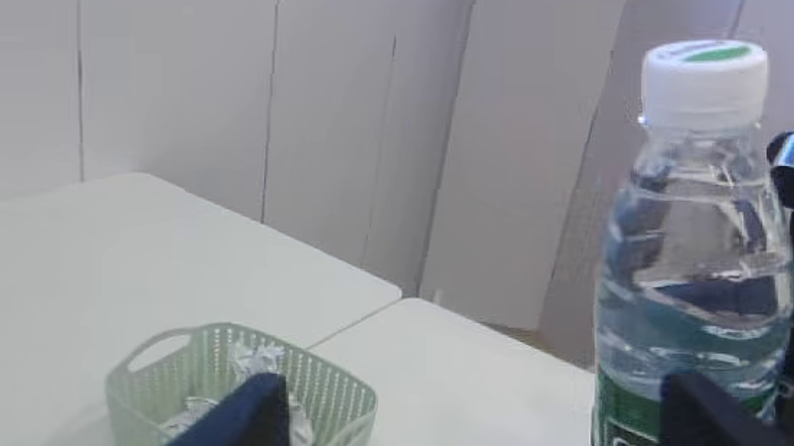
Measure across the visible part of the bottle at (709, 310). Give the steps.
Real size ~ 5.5 cm
Edge pixels: (597, 305), (791, 315)
Size in pixels = sqrt((791 - 597)**2 + (315 - 305)**2) = 194 px
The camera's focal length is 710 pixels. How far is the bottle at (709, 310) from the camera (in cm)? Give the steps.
Depth = focal length * real size / size in pixels = 710 * 5.5 / 194 = 20.1 cm
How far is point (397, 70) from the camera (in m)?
1.83
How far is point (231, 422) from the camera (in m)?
0.10
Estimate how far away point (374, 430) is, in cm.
72.7
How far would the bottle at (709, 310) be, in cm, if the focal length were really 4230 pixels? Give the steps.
Depth = focal length * real size / size in pixels = 4230 * 5.5 / 194 = 119.9 cm
